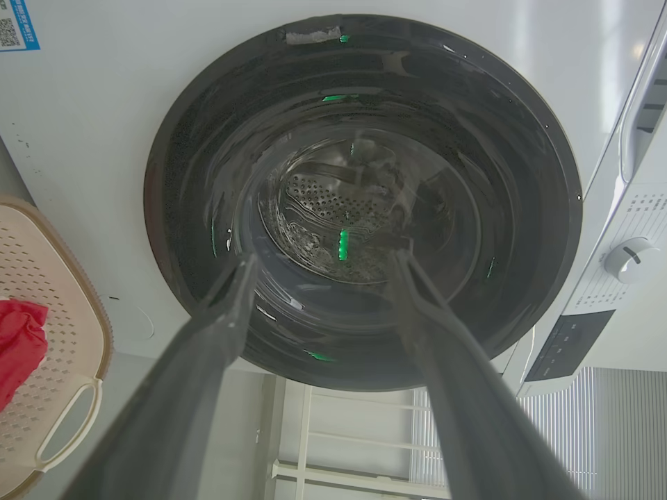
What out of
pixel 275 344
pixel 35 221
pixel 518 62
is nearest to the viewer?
pixel 518 62

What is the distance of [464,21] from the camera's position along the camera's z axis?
0.288m

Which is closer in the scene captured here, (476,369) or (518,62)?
(476,369)

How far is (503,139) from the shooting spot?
0.327m

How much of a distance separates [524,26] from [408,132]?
0.132m

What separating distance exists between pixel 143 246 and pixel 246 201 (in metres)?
0.189

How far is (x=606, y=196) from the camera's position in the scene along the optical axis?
37.7 centimetres

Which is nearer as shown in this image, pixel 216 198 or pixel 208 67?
pixel 208 67

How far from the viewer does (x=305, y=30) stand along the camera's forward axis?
0.282 meters

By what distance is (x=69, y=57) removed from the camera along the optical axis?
0.353 metres

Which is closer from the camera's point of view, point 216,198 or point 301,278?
point 216,198

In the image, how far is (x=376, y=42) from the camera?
289mm

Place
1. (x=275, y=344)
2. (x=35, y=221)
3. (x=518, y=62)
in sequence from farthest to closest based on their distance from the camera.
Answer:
(x=275, y=344)
(x=35, y=221)
(x=518, y=62)

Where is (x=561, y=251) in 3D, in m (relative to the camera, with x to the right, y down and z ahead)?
(0.251, 0.002, 0.373)

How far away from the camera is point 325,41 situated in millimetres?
290

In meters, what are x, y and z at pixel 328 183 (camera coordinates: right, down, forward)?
(-0.007, -0.090, 0.455)

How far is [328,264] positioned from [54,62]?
426 mm

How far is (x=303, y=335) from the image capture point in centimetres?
52.6

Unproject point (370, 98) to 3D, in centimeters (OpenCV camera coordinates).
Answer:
(3.6, -14.8, 32.5)

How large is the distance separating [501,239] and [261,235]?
12.50 inches

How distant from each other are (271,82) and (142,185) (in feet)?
0.656

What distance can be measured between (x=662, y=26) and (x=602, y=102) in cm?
7.4

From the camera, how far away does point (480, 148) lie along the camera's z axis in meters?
0.339
